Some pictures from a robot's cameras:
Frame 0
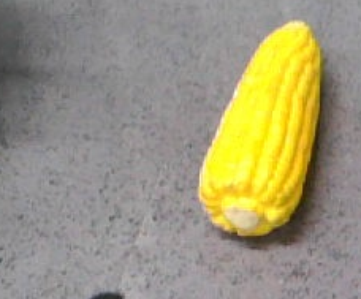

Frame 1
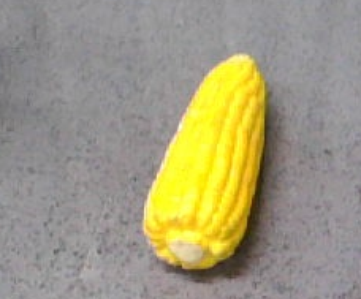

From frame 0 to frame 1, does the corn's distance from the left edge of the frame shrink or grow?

Shrink

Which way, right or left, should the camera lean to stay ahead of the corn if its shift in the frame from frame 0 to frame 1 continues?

Left

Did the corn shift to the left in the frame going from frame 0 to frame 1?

Yes

